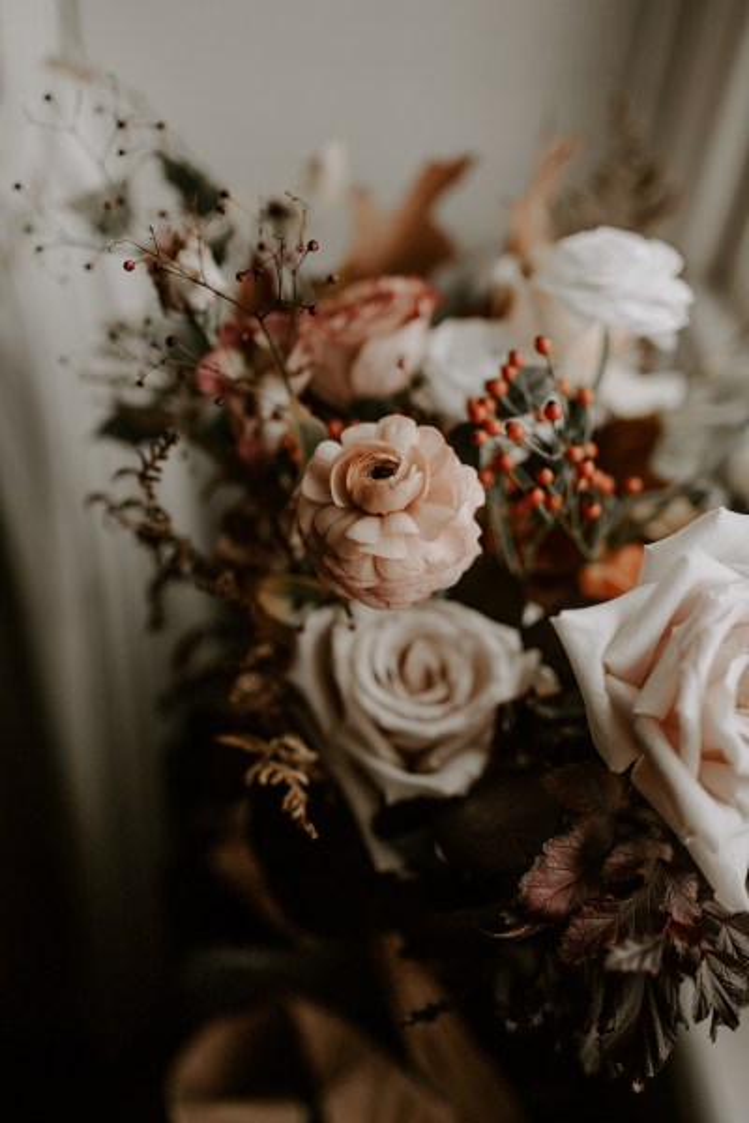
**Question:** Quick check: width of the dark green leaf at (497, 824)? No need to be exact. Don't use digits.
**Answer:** Thirty-six millimetres.

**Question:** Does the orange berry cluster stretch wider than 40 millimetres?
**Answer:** Yes.

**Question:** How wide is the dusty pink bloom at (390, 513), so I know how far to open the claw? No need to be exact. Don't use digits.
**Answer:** Fifty millimetres.

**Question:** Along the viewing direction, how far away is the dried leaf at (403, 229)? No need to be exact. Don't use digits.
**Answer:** Six hundred sixteen millimetres.

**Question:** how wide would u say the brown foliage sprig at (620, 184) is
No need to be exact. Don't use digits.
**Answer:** Thirty-seven millimetres.

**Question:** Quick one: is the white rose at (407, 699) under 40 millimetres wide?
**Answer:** No.

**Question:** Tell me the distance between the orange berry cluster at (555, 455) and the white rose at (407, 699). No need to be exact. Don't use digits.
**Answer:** Ninety millimetres.

